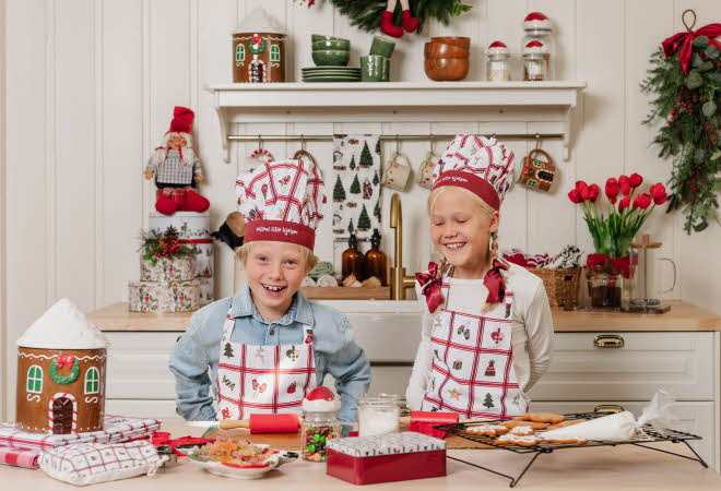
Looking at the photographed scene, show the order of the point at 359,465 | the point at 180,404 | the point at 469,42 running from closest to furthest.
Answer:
1. the point at 359,465
2. the point at 180,404
3. the point at 469,42

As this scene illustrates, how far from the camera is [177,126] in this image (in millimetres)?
3283

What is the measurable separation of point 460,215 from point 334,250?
136 centimetres

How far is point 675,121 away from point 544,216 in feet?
1.83

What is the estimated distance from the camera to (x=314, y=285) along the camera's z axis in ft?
10.5

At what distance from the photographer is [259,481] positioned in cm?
135

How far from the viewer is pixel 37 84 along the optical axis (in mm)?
3375

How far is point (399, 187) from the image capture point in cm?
332

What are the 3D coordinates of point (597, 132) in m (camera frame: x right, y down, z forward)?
(0.85, -0.41, 3.34)

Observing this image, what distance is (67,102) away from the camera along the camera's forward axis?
3381mm

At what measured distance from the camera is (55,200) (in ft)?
11.1

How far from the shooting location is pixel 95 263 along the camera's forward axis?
11.1 feet

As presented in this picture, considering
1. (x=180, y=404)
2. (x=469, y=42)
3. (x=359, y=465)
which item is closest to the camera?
(x=359, y=465)

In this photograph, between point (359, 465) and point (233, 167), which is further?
point (233, 167)

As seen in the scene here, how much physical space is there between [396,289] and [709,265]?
1151mm

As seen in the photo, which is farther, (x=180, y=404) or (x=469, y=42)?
(x=469, y=42)

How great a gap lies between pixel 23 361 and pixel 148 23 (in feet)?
7.06

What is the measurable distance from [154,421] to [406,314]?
142cm

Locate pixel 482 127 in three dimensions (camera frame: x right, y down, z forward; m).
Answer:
(0.44, -0.43, 3.34)

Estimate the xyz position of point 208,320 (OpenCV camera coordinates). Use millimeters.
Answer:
(-329, 161, 2006)

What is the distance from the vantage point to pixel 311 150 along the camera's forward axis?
338 cm

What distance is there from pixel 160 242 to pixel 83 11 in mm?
927

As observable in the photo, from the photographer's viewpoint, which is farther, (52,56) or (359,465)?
(52,56)
